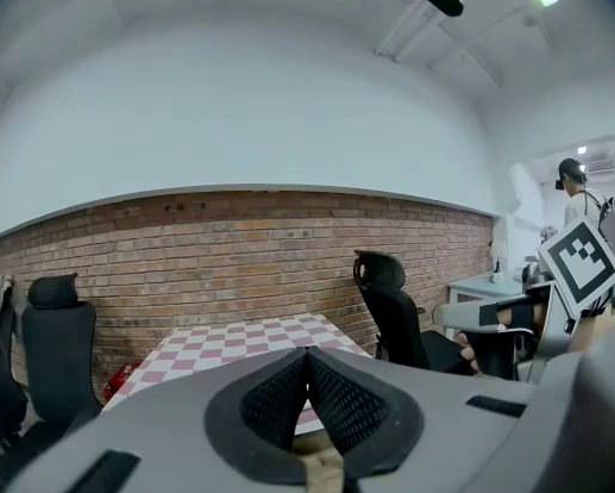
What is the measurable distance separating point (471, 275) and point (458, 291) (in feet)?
1.650

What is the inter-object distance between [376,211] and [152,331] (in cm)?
149.0

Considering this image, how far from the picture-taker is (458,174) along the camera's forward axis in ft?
4.154

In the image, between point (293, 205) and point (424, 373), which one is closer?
point (424, 373)

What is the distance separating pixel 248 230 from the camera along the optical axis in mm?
891

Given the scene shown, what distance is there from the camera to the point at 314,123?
2.879 ft

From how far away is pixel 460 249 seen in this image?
1.428m

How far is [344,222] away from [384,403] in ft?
3.411

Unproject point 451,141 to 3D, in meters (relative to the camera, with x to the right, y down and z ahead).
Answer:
(1.299, -0.975, 1.268)

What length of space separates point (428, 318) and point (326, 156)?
145.3 centimetres

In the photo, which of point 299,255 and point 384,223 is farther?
point 384,223

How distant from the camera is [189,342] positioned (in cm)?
61.8

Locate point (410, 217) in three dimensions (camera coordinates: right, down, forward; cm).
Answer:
(75.7, -22.1, 121.7)

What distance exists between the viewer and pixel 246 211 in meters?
0.891

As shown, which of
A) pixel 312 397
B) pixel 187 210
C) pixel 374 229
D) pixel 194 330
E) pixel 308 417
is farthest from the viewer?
pixel 374 229

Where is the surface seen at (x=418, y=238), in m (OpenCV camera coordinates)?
(0.830, -0.066, 1.235)

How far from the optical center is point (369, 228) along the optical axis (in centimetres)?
110.2

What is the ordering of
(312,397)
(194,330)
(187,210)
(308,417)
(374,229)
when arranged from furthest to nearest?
(374,229) → (187,210) → (194,330) → (308,417) → (312,397)

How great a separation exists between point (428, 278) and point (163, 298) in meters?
1.780

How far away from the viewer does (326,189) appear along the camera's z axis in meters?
0.919

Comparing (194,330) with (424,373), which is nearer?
(424,373)

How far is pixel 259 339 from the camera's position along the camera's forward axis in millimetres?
669

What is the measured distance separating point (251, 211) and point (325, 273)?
52.3 centimetres
